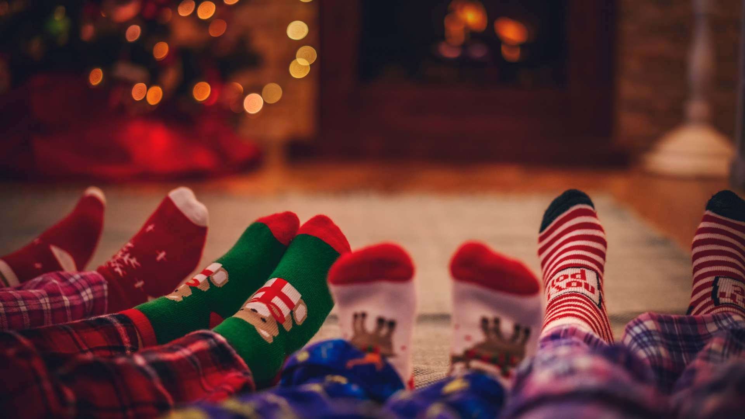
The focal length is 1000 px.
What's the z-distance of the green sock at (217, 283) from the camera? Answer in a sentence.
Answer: The green sock at (217, 283) lies at roughly 107.1cm from the camera.
